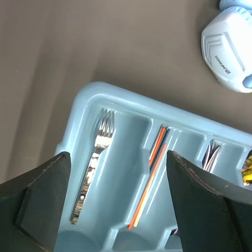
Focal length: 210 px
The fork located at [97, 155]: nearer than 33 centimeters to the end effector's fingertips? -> Yes
